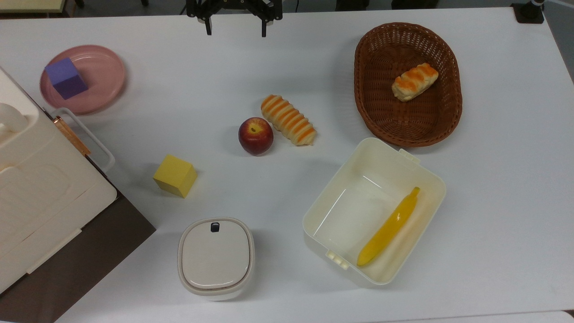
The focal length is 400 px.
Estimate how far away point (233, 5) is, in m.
0.617
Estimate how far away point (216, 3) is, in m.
0.604
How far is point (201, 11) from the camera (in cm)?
63.3
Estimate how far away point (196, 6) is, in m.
0.633
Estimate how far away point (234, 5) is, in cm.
61.7
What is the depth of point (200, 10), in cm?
63.3
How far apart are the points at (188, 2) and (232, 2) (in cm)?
6.7
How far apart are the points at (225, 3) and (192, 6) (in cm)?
5.5
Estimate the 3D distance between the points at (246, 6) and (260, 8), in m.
0.027
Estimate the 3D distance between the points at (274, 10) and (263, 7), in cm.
2.9
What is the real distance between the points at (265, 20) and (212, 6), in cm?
8.7
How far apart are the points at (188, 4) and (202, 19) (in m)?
0.042
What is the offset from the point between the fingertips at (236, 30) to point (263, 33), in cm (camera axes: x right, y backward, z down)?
4.8, 0.7, 0.8
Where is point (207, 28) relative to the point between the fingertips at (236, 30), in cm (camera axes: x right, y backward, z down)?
-4.5, 2.1, 0.4
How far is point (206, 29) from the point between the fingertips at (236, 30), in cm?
5.1
